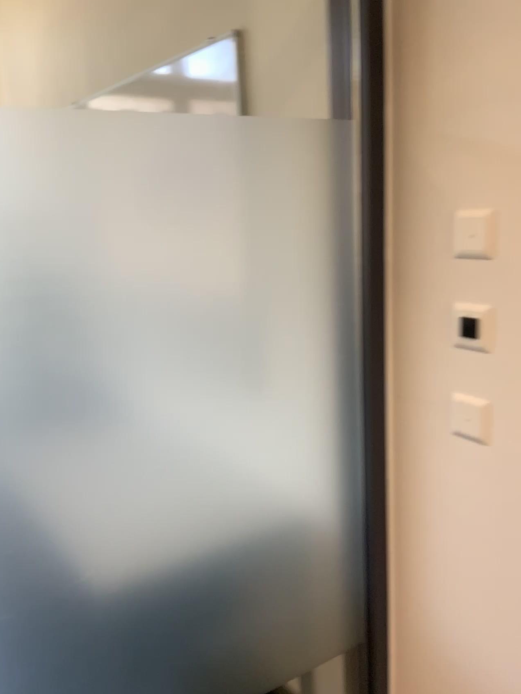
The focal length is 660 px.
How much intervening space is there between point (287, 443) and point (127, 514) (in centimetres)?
37

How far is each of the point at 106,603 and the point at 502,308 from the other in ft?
3.00

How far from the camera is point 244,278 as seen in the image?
1.28m

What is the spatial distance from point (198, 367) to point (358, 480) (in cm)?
54

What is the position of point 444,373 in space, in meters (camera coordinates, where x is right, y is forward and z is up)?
(0.38, 1.37, -0.05)

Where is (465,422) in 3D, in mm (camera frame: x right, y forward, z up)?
(420, 1341, -154)

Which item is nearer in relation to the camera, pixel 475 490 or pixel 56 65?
pixel 475 490

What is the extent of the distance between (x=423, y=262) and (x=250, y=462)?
0.55 meters

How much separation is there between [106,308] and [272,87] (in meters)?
0.92

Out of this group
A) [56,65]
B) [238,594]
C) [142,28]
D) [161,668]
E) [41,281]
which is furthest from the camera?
[56,65]

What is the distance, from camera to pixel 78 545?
3.88 feet

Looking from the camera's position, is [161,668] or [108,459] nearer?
[108,459]

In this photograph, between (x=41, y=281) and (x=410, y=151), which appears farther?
(x=410, y=151)

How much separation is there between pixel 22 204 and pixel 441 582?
1.17m

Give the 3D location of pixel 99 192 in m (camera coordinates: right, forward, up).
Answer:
(-0.27, 1.11, 0.26)

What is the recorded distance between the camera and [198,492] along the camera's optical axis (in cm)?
130

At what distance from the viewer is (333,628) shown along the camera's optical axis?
1575mm

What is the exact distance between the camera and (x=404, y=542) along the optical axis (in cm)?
156

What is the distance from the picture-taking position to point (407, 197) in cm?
139

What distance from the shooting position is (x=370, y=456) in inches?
60.6

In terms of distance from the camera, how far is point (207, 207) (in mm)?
1218

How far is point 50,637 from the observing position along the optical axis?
1181 millimetres

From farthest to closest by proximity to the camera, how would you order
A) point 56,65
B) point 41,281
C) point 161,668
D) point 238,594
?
point 56,65
point 238,594
point 161,668
point 41,281
